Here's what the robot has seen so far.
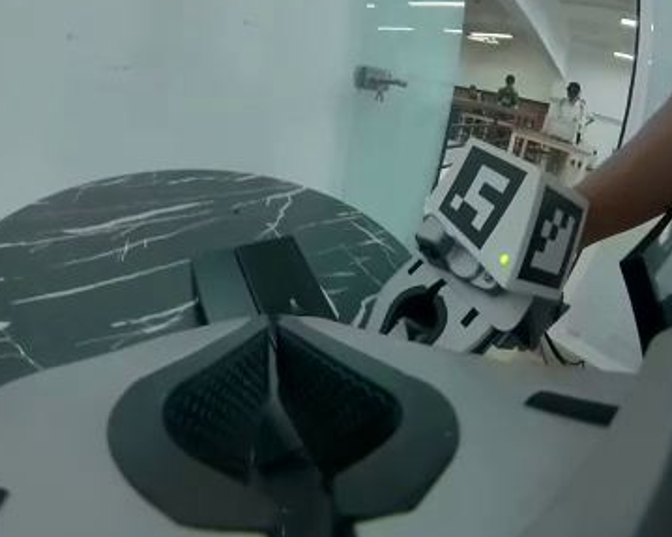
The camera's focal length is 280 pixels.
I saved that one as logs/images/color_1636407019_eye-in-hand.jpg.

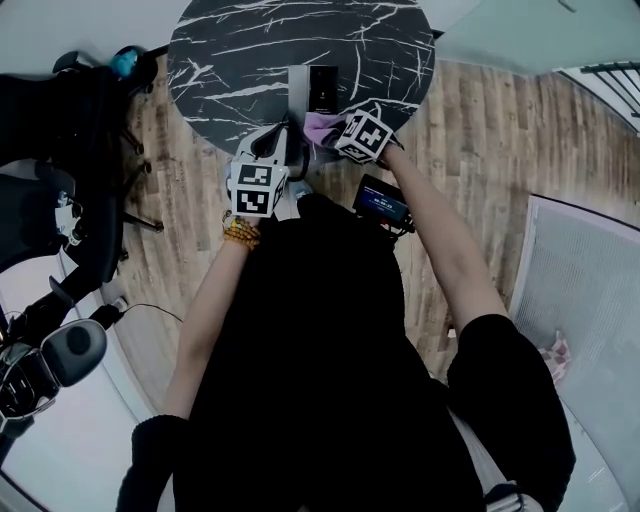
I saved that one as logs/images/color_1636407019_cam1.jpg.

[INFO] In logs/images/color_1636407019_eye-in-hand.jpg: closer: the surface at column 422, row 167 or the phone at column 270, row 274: The phone at column 270, row 274
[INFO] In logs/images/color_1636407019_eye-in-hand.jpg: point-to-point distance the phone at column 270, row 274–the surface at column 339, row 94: 35.3 inches
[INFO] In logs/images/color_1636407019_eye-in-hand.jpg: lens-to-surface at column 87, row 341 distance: 9.8 inches
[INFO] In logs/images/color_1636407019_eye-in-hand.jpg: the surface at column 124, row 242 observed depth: 15.2 inches
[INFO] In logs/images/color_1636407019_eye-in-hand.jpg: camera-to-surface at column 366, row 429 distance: 3.3 inches
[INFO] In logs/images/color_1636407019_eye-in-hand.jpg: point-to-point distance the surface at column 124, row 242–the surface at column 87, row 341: 7.9 inches
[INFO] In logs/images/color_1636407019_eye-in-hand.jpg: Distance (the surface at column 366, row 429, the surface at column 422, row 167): 59.9 inches
